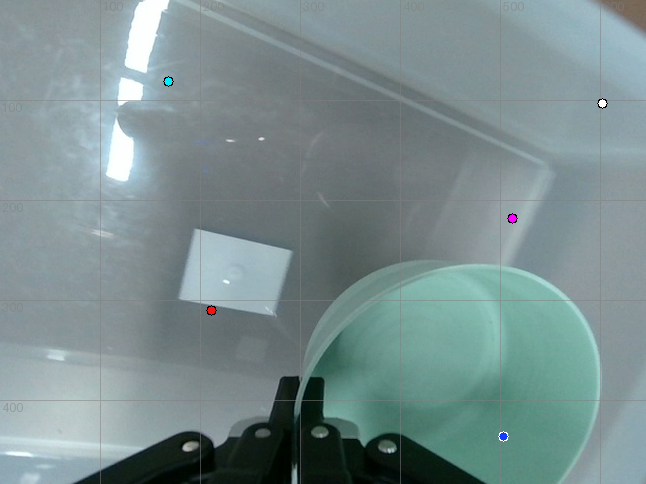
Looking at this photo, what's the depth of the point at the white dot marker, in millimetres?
147 millimetres
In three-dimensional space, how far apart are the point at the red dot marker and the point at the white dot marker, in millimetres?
183 millimetres
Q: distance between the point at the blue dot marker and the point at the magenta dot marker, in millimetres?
112 millimetres
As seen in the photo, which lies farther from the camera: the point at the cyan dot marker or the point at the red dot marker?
the point at the red dot marker
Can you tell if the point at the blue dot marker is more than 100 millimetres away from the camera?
yes
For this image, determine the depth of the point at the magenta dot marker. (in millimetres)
223 millimetres
